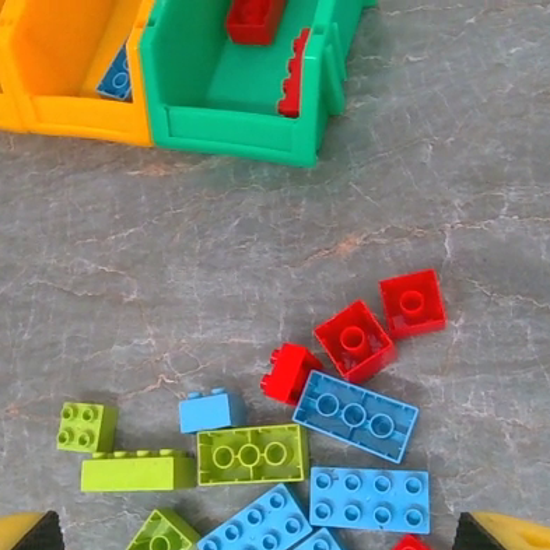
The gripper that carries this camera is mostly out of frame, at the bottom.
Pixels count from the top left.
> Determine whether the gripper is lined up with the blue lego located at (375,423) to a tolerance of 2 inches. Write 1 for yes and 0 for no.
0
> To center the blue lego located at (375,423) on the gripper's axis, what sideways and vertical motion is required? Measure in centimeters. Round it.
7 centimeters to the right / 11 centimeters down
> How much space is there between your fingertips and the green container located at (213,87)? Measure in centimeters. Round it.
About 39 centimeters
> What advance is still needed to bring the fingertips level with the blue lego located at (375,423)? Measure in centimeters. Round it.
About 19 centimeters
